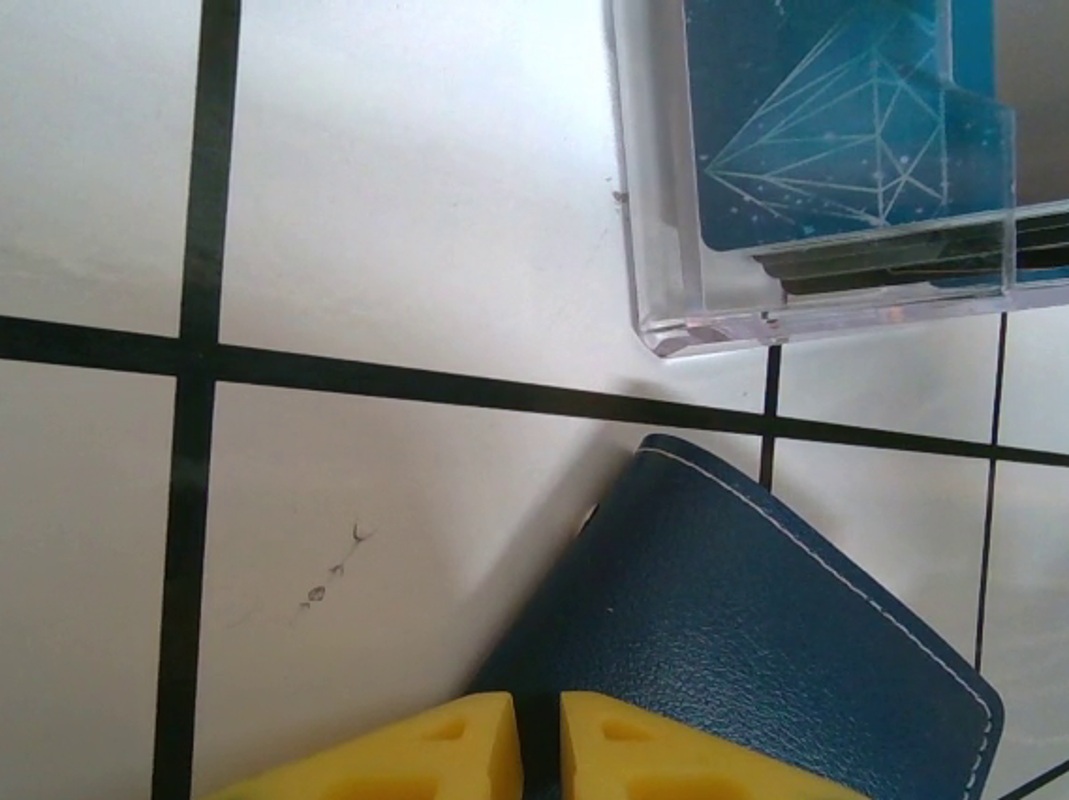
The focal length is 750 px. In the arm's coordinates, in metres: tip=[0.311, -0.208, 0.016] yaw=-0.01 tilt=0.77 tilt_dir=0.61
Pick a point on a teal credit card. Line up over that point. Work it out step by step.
Teal credit card: pixel (825, 113)
Going straight down, the gripper lands at: (531, 725)
Error right in the picture: about 0.037 m
Error up in the picture: about 0.080 m
Picture right, in the arm's axes = (cos(yaw), sin(yaw)) = (cos(-0.01), sin(-0.01)) = (1.000, -0.010)
Picture up, in the arm's axes = (-sin(yaw), cos(yaw)) = (0.010, 1.000)
Move = error right * picture right + error up * picture up = 0.037 * (1.000, -0.010) + 0.080 * (0.010, 1.000) = (0.038, 0.080) m
Goal = tip + move = (0.311, -0.208) + (0.038, 0.080) = (0.349, -0.128) m
Distance to move = sqrt(0.038^2 + 0.080^2) = 0.089 m
Lined up to begin with (within 0.02 m)? 0.089 >= 0.02, so no
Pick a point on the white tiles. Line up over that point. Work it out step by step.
White tiles: pixel (414, 207)
Going straight down, the gripper lands at: (531, 725)
Error right in the picture: about -0.011 m
Error up in the picture: about 0.065 m
Picture right, in the arm's axes = (cos(yaw), sin(yaw)) = (cos(-0.01), sin(-0.01)) = (1.000, -0.010)
Picture up, in the arm's axes = (-sin(yaw), cos(yaw)) = (0.010, 1.000)
Move = error right * picture right + error up * picture up = -0.011 * (1.000, -0.010) + 0.065 * (0.010, 1.000) = (-0.010, 0.065) m
Goal = tip + move = (0.311, -0.208) + (-0.010, 0.065) = (0.301, -0.143) m
Distance to move = sqrt((-0.010)^2 + 0.065^2) = 0.066 m
Lined up to begin with (within 0.02 m)? 0.066 >= 0.02, so no
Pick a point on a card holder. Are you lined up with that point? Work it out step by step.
Card holder: pixel (660, 245)
Going straight down, the gripper lands at: (531, 725)
Error right in the picture: about 0.032 m
Error up in the picture: about 0.066 m
Picture right, in the arm's axes = (cos(yaw), sin(yaw)) = (cos(-0.01), sin(-0.01)) = (1.000, -0.010)
Picture up, in the arm's axes = (-sin(yaw), cos(yaw)) = (0.010, 1.000)
Move = error right * picture right + error up * picture up = 0.032 * (1.000, -0.010) + 0.066 * (0.010, 1.000) = (0.033, 0.066) m
Goal = tip + move = (0.311, -0.208) + (0.033, 0.066) = (0.344, -0.142) m
Distance to move = sqrt(0.033^2 + 0.066^2) = 0.074 m
Lined up (within 0.02 m)? 0.074 >= 0.02, so no
